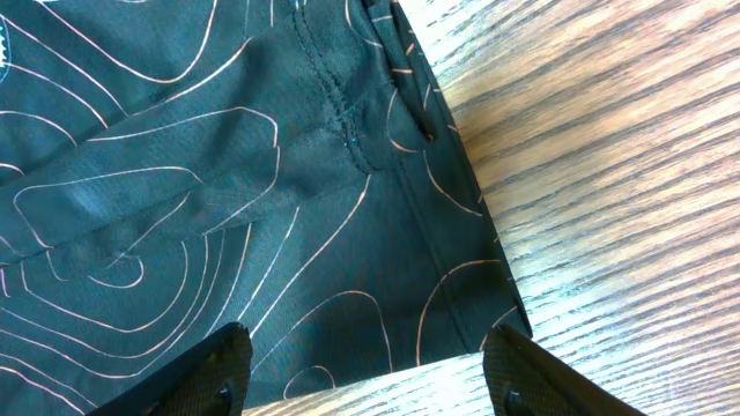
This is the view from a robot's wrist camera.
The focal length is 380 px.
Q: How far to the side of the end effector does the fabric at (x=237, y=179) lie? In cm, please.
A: Probably 4.5cm left.
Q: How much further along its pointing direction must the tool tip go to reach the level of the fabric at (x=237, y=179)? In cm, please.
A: Close to 4.9cm.
